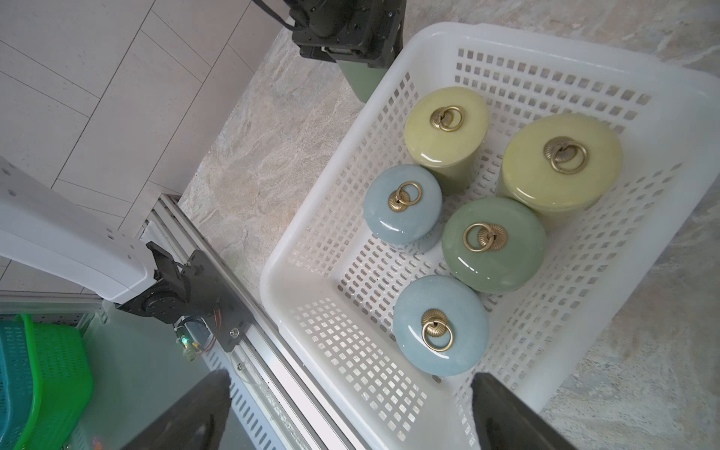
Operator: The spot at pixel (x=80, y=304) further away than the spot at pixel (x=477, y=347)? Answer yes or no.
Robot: Yes
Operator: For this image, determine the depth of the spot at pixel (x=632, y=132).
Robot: Approx. 215 mm
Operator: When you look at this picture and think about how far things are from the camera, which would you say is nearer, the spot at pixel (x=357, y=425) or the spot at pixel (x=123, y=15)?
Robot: The spot at pixel (x=357, y=425)
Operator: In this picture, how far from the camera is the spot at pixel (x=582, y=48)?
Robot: Approx. 210 mm
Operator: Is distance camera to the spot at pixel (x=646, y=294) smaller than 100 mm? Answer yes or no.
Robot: No
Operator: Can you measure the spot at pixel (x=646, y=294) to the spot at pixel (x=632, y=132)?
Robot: Approx. 143 mm
